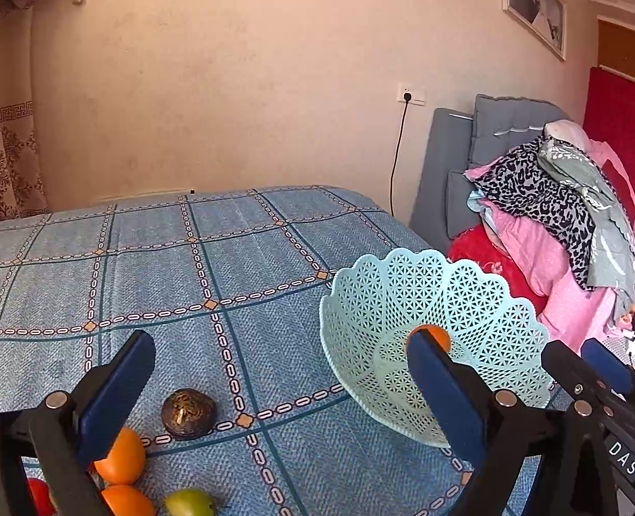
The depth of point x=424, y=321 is 31.4 cm.
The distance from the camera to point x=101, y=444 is 5.8 cm.
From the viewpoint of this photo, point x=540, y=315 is 99.1 cm away.
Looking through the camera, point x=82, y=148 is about 81.7 cm away.
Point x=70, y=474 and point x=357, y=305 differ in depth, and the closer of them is point x=70, y=474.
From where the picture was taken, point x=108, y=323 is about 25.0 cm away.
